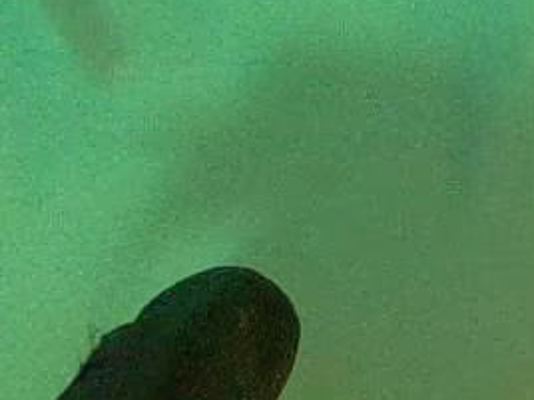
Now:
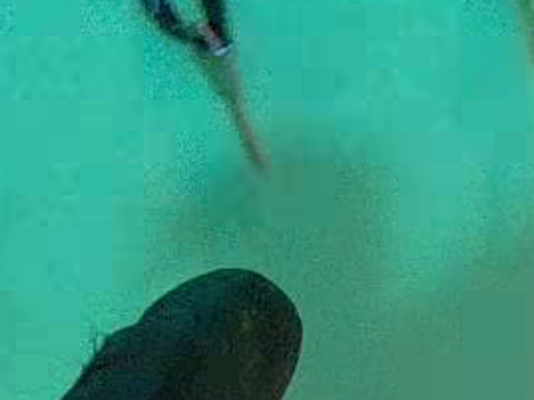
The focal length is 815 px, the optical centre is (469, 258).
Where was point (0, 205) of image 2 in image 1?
out of view
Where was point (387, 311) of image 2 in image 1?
[373, 311]
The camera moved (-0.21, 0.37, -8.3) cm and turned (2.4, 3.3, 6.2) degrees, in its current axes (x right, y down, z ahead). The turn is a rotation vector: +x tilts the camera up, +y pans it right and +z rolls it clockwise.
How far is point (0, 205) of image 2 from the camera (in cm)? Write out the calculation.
Match in image 1: out of view, so can't triangulate
Depth ≈ 19.2 cm
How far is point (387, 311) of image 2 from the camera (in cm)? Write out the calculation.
Match in image 1: (373, 311)
Lens distortion: small
With the camera's turn undone = (373, 311) rotated by (-2.4, -3.3, -6.2) degrees = (333, 359)
Parallax in x = 333 - 387 = -54 px
Pixels from centre = 333 - 469 = -136 px
Depth = (focal length · move right - pixels from centre · move ahead) / parallax = (815 · (-0.21) - (-136) · (-8.3)) / (-54) = (-171.15 - 1128.8) / (-54) = -1299.95 / (-54) = 24.1 cm
